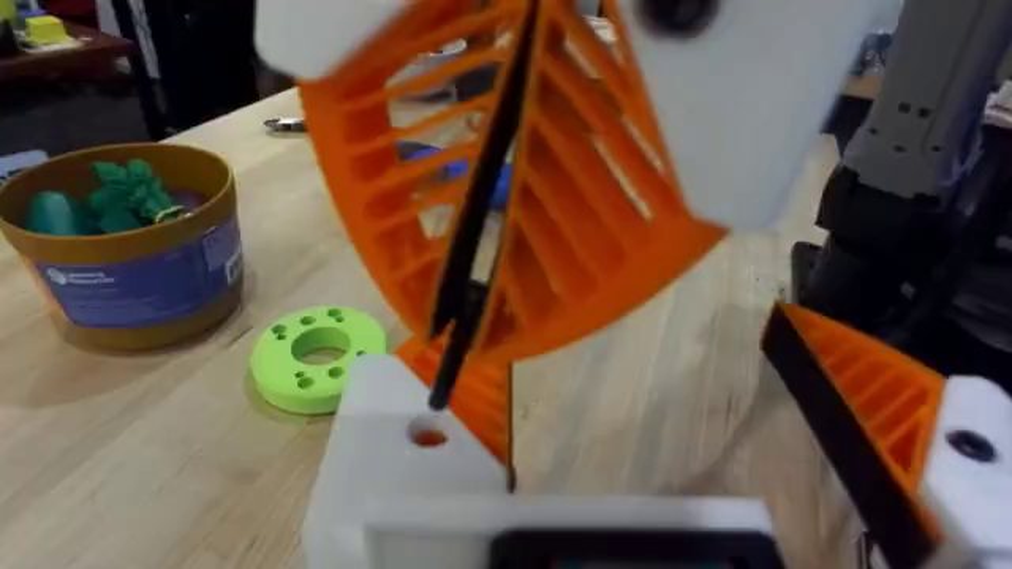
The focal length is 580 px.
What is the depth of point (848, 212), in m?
0.418
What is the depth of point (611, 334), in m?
0.447
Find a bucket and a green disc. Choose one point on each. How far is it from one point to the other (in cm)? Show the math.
Bucket: at (143, 285), depth ≈ 35.7 cm
Green disc: at (310, 345), depth ≈ 39.8 cm
Offset in the image plane ≈ 9.9 cm
Depth offset = 39.8 − 35.7 = 4.1 cm
Distance = √(offset in the image plane² + depth offset²) = √(9.9² + 4.1²) = 10.7 cm
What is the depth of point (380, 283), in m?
0.141
